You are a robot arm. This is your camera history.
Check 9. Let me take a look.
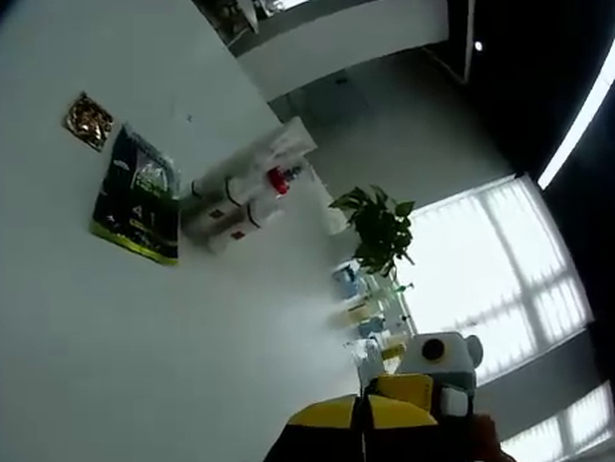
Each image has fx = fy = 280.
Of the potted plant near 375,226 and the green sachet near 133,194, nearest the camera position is the green sachet.
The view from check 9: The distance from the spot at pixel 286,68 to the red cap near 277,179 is 263 centimetres.
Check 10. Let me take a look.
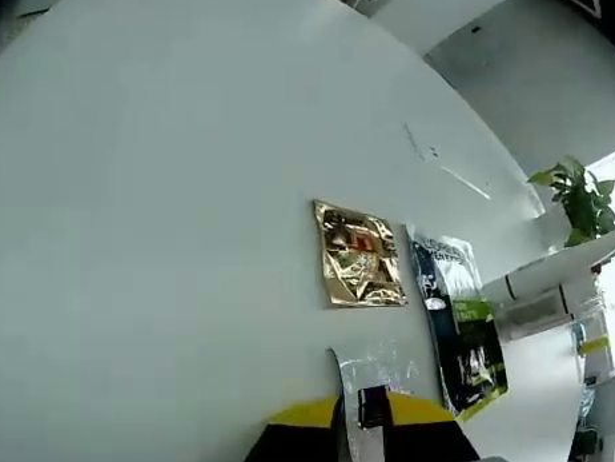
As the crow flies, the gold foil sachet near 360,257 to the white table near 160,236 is 11 centimetres.
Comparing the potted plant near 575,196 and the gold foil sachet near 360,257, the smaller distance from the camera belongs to the gold foil sachet.
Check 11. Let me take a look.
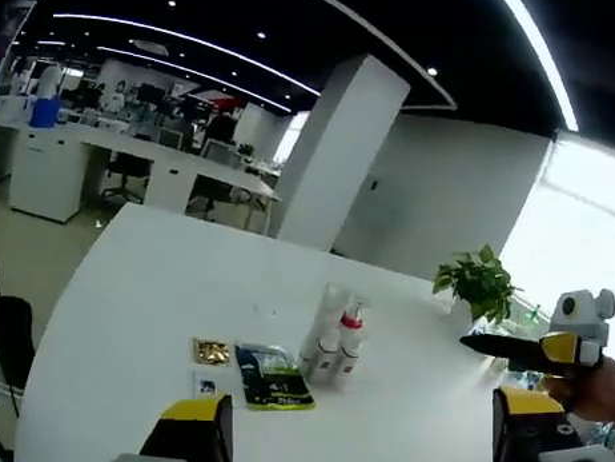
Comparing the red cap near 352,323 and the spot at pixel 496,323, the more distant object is the spot at pixel 496,323.
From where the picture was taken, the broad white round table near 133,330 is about 40 centimetres away.
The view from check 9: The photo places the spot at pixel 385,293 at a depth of 133 centimetres.
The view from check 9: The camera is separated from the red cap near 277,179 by 35 centimetres.
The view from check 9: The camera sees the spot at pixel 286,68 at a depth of 247 centimetres.
